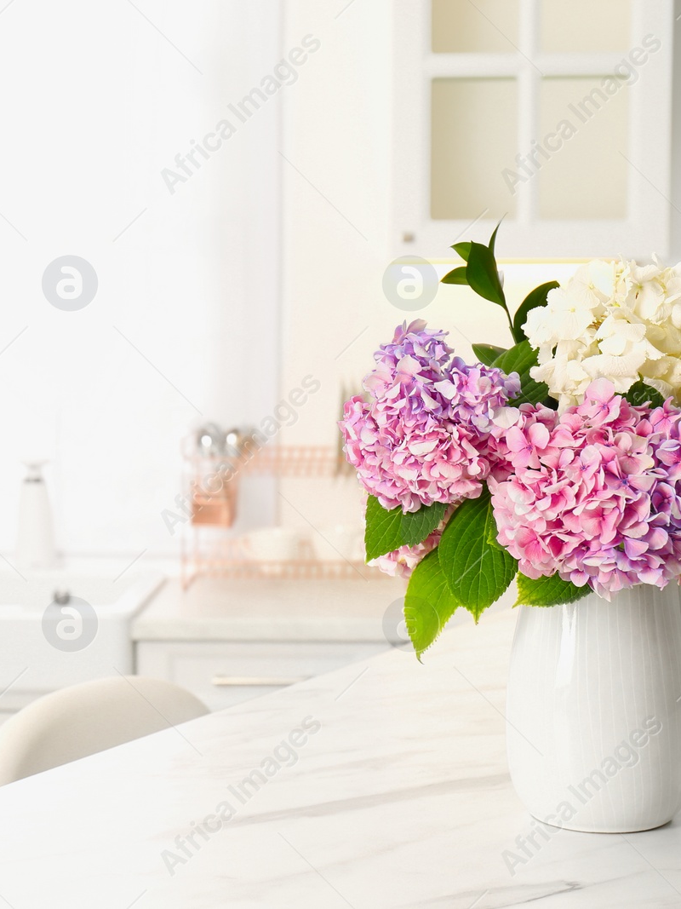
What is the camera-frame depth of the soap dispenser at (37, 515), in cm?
250.2
